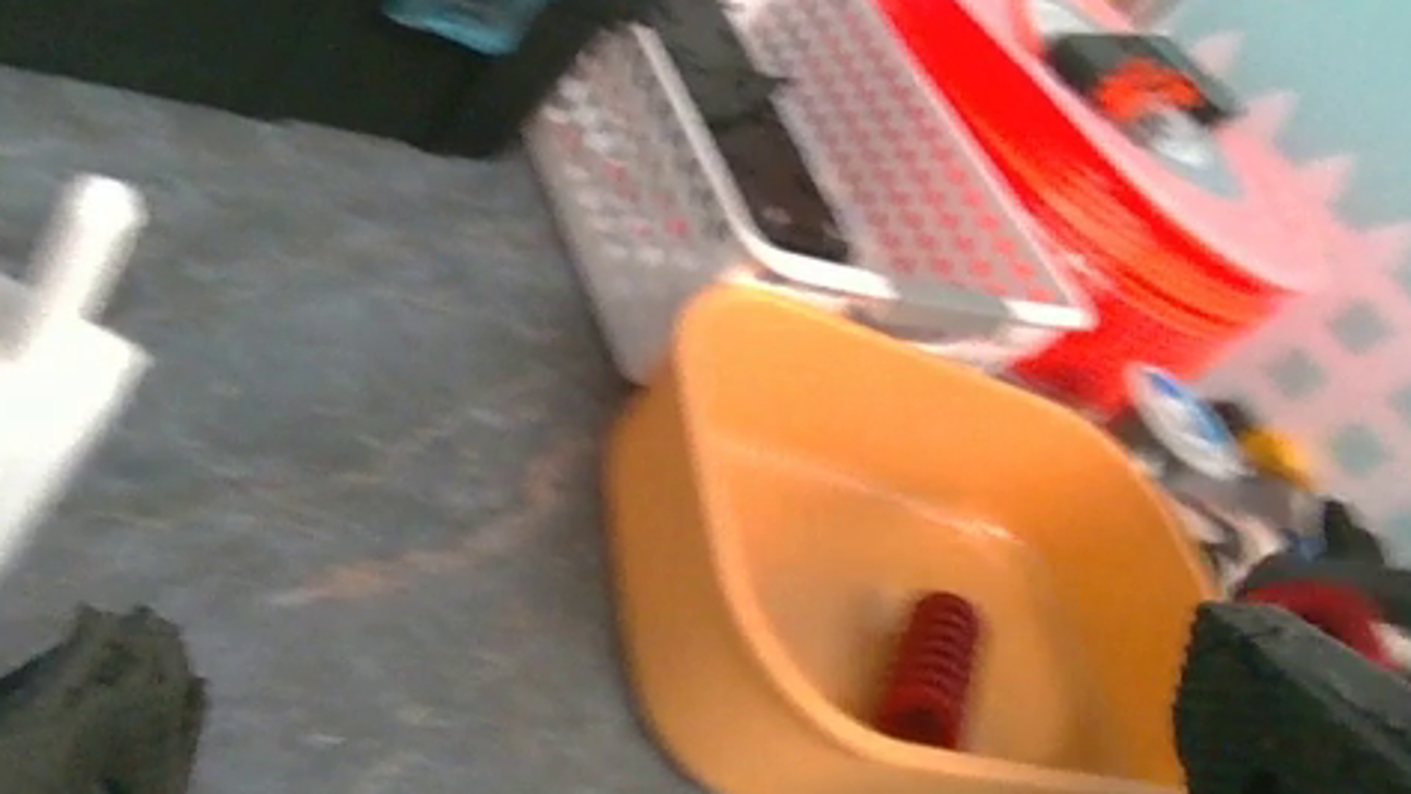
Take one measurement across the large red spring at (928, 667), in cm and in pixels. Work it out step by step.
Actual span ≈ 2.4 cm
Edges: (897, 661), (970, 676)
Span in the image = sqrt((970 - 897)^2 + (676 - 661)^2) = 75 px
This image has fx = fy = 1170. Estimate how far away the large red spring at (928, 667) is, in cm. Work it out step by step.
Depth = focal length * actual span / span in the image = 1170 * 2.4 / 75 = 37.4 cm
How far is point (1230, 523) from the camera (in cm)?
63.7
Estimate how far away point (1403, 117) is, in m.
0.729
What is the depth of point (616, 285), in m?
0.439
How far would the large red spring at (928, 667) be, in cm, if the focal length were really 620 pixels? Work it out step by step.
Depth = focal length * actual span / span in the image = 620 * 2.4 / 75 = 19.8 cm
